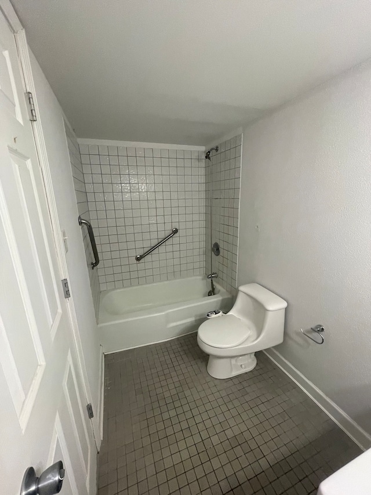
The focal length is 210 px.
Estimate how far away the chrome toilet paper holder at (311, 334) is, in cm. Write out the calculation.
Edges: (300, 331), (324, 331)
Actual span ≈ 15.4 cm
Span in pixels = 324 - 300 = 24 px
Distance = focal length × actual span / span in pixels = 210 × 15.4 / 24 = 134.8 cm
